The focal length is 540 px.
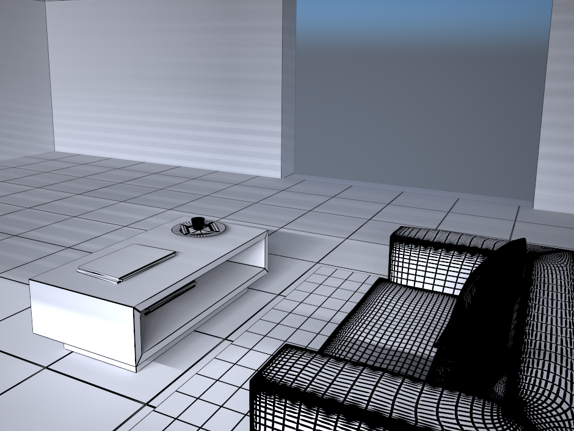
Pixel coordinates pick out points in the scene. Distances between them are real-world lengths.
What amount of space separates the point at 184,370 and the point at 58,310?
25.6 inches

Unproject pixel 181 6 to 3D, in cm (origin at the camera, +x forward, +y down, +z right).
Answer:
(661, -265, -135)

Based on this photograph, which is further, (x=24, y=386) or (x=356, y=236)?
(x=356, y=236)

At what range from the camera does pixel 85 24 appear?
24.2 feet

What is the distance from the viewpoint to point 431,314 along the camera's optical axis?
252 centimetres

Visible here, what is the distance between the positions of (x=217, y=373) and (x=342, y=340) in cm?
68

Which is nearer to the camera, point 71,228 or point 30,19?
point 71,228

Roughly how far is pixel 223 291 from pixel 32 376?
1.01m

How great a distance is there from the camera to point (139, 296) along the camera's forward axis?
8.11 feet

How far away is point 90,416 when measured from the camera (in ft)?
7.59

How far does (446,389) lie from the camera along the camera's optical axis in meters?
1.55

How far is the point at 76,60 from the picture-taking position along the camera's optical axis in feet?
25.0

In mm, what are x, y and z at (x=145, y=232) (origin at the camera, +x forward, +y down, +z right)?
(3328, 100, -861)

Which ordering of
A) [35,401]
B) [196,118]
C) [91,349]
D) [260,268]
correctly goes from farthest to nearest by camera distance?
[196,118] > [260,268] > [91,349] > [35,401]

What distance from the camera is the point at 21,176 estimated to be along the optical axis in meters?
6.55

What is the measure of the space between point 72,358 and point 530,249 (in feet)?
7.48

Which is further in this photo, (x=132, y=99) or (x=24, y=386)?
(x=132, y=99)

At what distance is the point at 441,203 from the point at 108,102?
4.81 meters

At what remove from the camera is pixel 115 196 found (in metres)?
5.68

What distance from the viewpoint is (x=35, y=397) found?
243 centimetres

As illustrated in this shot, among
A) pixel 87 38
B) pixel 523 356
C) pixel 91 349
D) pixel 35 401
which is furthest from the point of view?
pixel 87 38

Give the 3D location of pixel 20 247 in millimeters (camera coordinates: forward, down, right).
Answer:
(4185, 240, -2027)

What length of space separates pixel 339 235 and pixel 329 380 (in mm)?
2984
